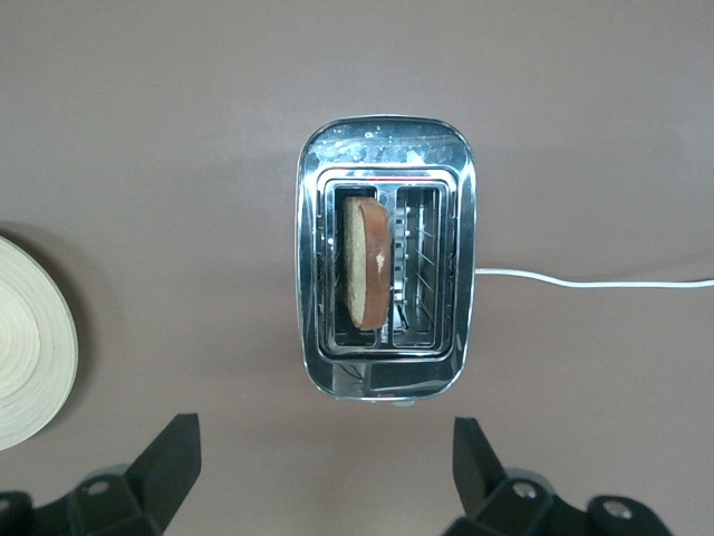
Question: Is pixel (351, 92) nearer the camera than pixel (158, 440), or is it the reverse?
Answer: pixel (158, 440)

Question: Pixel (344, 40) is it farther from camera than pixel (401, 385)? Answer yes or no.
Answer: yes

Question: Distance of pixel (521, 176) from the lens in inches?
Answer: Roughly 21.2 in.

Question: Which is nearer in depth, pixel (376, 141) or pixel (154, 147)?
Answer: It's pixel (376, 141).

